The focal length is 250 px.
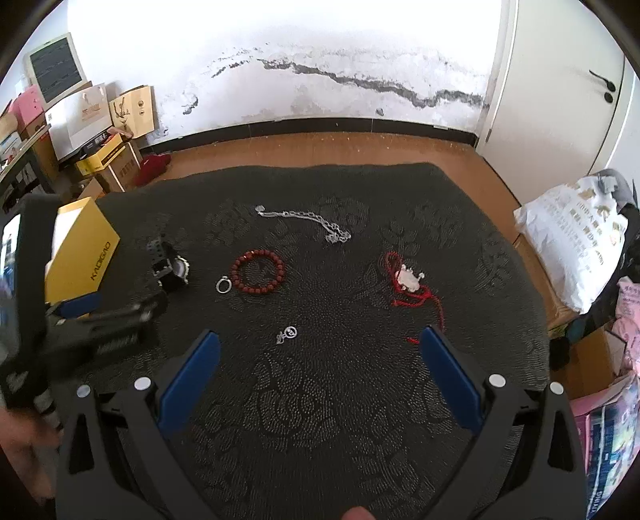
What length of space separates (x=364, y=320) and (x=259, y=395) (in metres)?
0.136

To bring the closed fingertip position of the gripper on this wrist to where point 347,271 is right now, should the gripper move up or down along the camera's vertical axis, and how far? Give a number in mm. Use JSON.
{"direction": "up", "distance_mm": 25}

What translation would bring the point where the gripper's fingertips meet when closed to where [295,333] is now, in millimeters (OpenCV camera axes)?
(-29, 39, 120)

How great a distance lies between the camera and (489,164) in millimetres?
1297

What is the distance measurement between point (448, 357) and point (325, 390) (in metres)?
0.167

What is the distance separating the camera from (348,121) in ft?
4.476

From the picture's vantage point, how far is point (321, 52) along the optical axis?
1.002 meters

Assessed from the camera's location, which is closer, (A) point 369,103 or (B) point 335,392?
(B) point 335,392

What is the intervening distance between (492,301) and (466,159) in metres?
1.470

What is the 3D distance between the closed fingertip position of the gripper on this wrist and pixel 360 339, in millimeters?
130

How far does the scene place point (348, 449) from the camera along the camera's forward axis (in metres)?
0.179

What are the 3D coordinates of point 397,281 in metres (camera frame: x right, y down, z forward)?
(0.088, 0.022, 0.277)

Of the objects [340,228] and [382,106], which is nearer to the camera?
[340,228]

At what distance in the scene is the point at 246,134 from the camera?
4.579 ft

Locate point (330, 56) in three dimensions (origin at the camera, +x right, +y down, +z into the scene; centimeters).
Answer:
(4.8, -116.0, 102.2)

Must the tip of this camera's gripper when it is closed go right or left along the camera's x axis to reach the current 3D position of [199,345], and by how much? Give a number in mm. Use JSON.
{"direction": "left", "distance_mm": 52}

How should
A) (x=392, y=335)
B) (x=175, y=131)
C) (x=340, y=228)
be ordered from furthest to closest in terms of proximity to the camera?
(x=175, y=131) > (x=340, y=228) > (x=392, y=335)

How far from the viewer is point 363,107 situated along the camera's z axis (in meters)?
1.294

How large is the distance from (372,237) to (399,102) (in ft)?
4.605

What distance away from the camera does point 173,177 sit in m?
1.217

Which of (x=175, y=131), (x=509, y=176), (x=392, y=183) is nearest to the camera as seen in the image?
(x=392, y=183)

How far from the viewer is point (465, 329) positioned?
0.802 ft

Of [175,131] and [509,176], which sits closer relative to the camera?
[509,176]

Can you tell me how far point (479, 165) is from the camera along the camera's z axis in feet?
4.199

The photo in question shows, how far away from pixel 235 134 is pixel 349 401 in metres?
1.636

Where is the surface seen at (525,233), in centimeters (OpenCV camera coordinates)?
(63.9, -9.1, 56.7)

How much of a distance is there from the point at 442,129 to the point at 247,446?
1.847 metres
